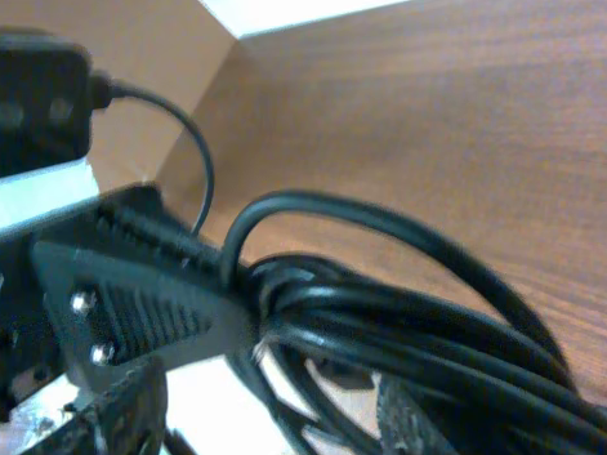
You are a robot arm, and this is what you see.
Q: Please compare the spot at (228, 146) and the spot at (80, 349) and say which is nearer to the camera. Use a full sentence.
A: Weighing the spot at (228, 146) against the spot at (80, 349) for camera distance, the nearer is the spot at (80, 349).
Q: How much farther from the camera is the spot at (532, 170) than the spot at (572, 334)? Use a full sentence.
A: The spot at (532, 170) sits deeper in the scene than the spot at (572, 334), by 80 mm.
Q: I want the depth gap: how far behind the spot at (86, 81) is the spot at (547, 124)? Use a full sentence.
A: Taking the spot at (86, 81) as the reference, the spot at (547, 124) is farther away by 291 mm.
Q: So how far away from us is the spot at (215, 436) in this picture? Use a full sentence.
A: Along the camera's viewing axis, the spot at (215, 436) is 510 mm out.
